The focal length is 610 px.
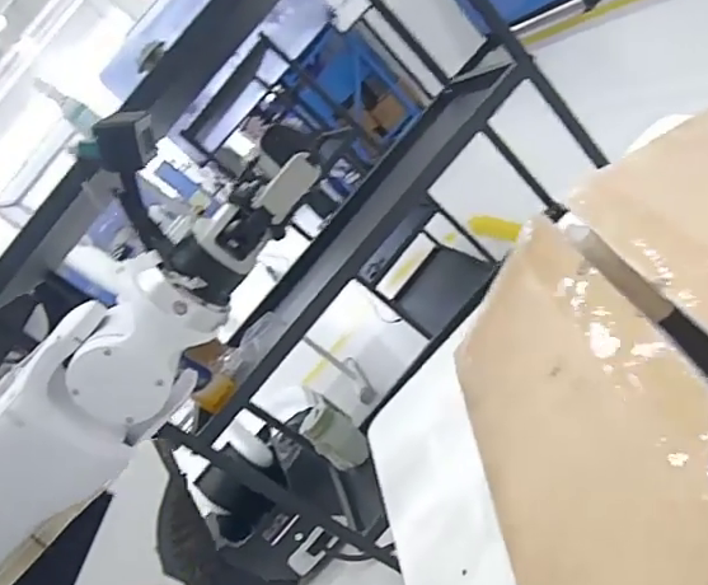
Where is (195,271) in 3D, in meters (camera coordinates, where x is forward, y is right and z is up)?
(0.525, -0.123, 0.007)

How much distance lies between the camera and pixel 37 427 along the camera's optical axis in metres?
0.527

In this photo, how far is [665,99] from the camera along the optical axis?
2157 mm

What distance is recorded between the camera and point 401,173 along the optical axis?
3.440 ft

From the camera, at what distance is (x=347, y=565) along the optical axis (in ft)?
5.482

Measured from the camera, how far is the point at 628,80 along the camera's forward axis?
2558 mm

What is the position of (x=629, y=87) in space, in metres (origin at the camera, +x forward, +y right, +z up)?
(2.486, 1.120, 0.842)

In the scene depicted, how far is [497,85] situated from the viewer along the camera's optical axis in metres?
0.939

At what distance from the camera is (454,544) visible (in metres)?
0.535

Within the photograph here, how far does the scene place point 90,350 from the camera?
52.1cm

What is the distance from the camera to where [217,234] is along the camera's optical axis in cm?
50.9

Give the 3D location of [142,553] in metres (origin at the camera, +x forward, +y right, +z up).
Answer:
(0.095, -0.031, -0.040)
